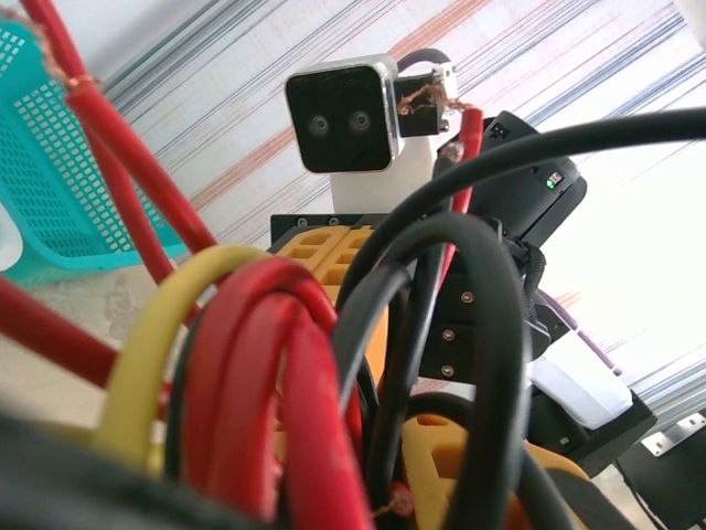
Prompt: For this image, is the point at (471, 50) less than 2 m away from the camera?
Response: yes

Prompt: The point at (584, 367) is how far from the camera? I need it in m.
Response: 0.364 m, roughly.

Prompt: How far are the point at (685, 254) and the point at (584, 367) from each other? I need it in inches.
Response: Around 22.1 in, point to point.

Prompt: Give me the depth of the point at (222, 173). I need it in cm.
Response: Somewhere near 79.9 cm.

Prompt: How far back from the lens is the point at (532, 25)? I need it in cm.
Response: 72.4 cm.

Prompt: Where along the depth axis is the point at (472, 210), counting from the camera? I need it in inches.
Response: Around 9.4 in.

